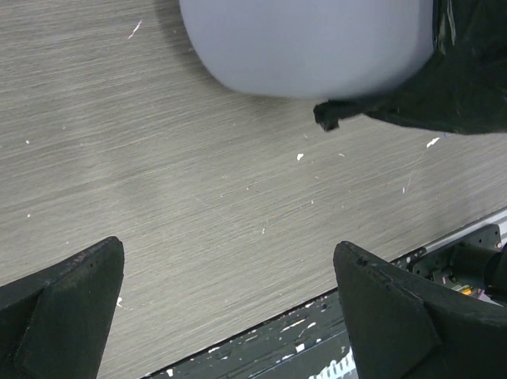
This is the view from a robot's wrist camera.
If the hand keeps moving straight where it points, how far until the fingertips are level with the trash bag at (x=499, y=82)?
a. 8.3 centimetres
b. 3.9 centimetres
a
left or right for the trash bag
a. right
b. left
a
